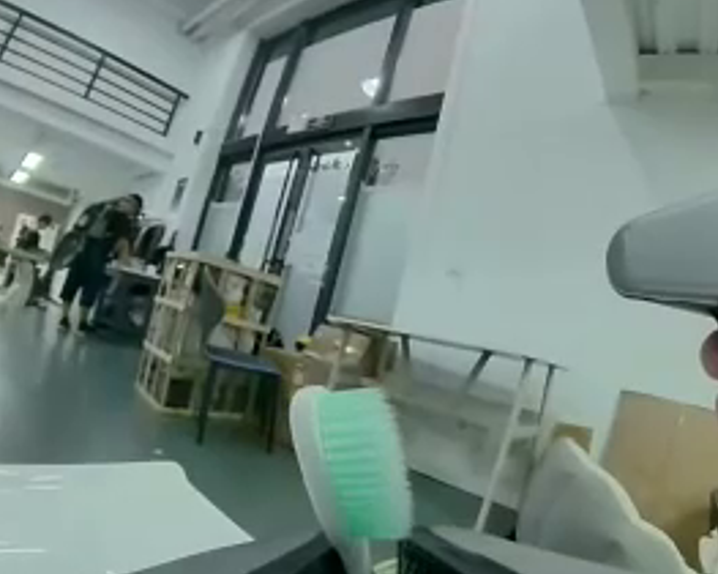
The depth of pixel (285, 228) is 3962 mm.
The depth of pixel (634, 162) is 1942 mm.
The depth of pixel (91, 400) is 1916 mm.
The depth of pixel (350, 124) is 3633 mm.
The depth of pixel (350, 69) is 3951 mm.
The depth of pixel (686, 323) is 1638 mm.
